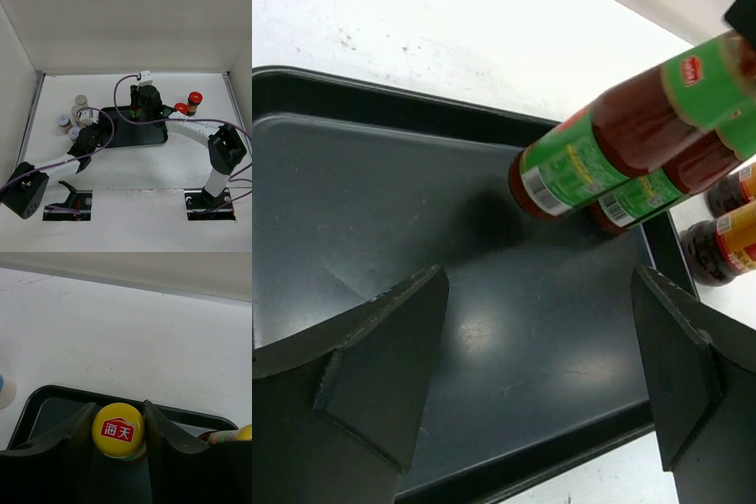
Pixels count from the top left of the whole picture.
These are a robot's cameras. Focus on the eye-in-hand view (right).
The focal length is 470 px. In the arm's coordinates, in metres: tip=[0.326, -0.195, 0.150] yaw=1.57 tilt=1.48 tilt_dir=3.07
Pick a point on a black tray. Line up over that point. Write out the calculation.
Black tray: pixel (347, 207)
Where the gripper would land: (380, 368)
Offset right in the image ≈ -0.038 m
Offset up in the image ≈ 0.083 m
Image right, in the arm's axes = (cos(yaw), sin(yaw)) = (cos(1.57), sin(1.57)) = (0.001, 1.000)
Image up, in the arm's axes = (-sin(yaw), cos(yaw)) = (-1.000, 0.001)
Move = offset right × image right + offset up × image up = -0.038 × (0.001, 1.000) + 0.083 × (-1.000, 0.001) = (-0.083, -0.038) m
New position = tip + move = (0.326, -0.195) + (-0.083, -0.038) = (0.243, -0.233) m
Length of the move = √((-0.083)² + (-0.038)²) = 0.091 m
Lined up before moving (within 0.02 m)? 0.091 ≥ 0.02, so no
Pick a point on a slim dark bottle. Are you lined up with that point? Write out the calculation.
Slim dark bottle: pixel (623, 127)
Where the gripper would land: (380, 368)
Offset right in the image ≈ 0.057 m
Offset up in the image ≈ 0.104 m
Image right, in the arm's axes = (cos(yaw), sin(yaw)) = (cos(1.57), sin(1.57)) = (0.001, 1.000)
Image up, in the arm's axes = (-sin(yaw), cos(yaw)) = (-1.000, 0.001)
Move = offset right × image right + offset up × image up = 0.057 × (0.001, 1.000) + 0.104 × (-1.000, 0.001) = (-0.104, 0.057) m
New position = tip + move = (0.326, -0.195) + (-0.104, 0.057) = (0.222, -0.138) m
Length of the move = √((-0.104)² + 0.057²) = 0.119 m
Lined up (within 0.02 m)? 0.119 ≥ 0.02, so no
